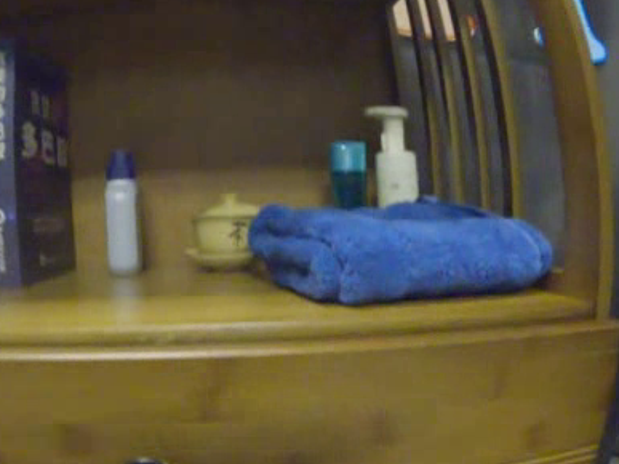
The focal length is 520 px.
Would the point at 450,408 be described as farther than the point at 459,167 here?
No

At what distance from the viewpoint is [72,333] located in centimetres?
23.9

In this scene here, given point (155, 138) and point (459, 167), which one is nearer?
point (459, 167)

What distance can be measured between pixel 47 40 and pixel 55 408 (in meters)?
0.55

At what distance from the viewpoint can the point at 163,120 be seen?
0.59m

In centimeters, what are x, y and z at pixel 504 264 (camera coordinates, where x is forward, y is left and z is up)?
(31.0, -12.2, -1.9)

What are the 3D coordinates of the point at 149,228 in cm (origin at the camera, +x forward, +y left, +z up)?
(58.0, 18.1, 0.8)

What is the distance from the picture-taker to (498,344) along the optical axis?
0.872ft

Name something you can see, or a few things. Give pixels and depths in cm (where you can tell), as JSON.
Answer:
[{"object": "small white bottle", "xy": [123, 212], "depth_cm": 47.7}, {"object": "pump bottle", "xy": [395, 156], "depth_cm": 53.5}, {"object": "folded blue towel", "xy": [399, 252], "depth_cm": 29.2}, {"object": "countertop", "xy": [160, 314]}, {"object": "lidded cup", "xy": [226, 229], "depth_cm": 47.9}]

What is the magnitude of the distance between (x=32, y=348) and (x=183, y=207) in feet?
1.22

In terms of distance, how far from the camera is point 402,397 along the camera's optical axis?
0.842 ft

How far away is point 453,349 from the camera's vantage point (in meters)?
0.26

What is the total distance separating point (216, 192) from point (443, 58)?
0.999 ft

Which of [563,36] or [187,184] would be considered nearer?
[563,36]

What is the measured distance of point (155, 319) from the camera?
0.875ft

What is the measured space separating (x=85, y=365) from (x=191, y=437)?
67 millimetres

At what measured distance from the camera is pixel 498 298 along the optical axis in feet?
1.02

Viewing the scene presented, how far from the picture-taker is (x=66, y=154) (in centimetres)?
54.9
